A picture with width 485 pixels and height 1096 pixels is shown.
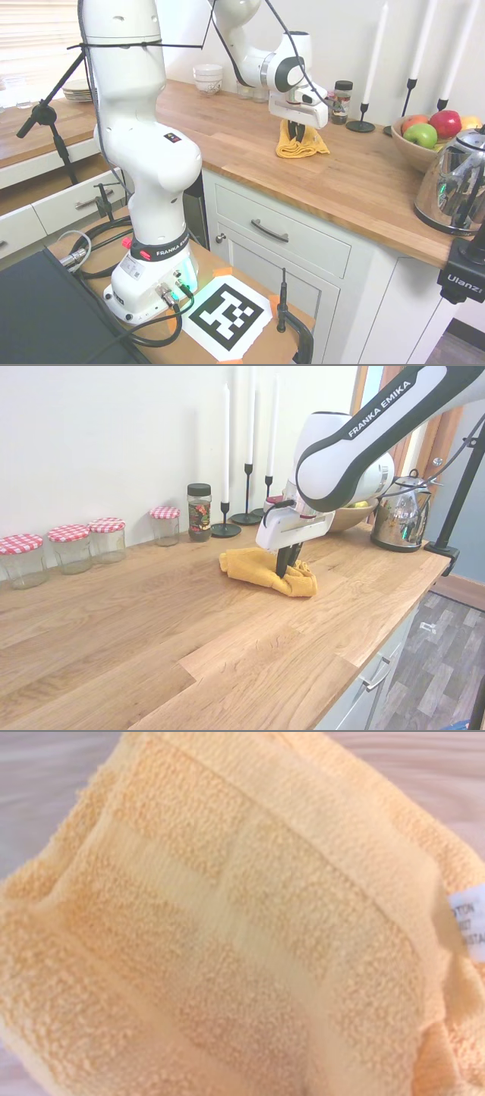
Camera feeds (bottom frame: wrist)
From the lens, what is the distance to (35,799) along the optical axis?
0.722ft

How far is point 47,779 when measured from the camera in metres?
0.223

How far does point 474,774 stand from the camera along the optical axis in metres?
0.237

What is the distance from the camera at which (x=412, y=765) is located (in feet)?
0.776

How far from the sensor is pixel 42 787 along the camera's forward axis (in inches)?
8.73

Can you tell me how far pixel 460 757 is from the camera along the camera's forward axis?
0.239m

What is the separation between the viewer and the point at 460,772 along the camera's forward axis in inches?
9.33

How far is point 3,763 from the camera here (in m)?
0.224
